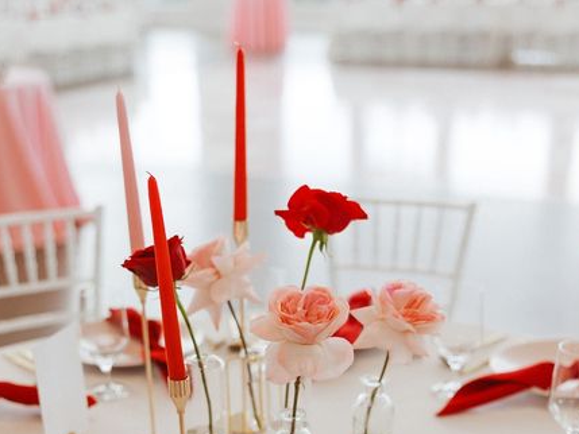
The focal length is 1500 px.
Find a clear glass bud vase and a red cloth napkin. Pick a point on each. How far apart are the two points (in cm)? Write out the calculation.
Clear glass bud vase: at (207, 431), depth ≈ 178.4 cm
Red cloth napkin: at (498, 387), depth ≈ 200.5 cm
Offset in the image plane ≈ 38.6 cm
Depth offset = 200.5 − 178.4 = 22.1 cm
Distance = √(offset in the image plane² + depth offset²) = √(38.6² + 22.1²) = 44.5 cm
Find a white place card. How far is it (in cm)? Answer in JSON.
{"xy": [61, 387], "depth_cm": 185.4}
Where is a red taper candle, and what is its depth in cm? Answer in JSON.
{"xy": [166, 286], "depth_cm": 146.4}
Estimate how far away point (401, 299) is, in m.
1.58
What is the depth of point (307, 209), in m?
1.54
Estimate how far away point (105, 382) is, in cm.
209.9
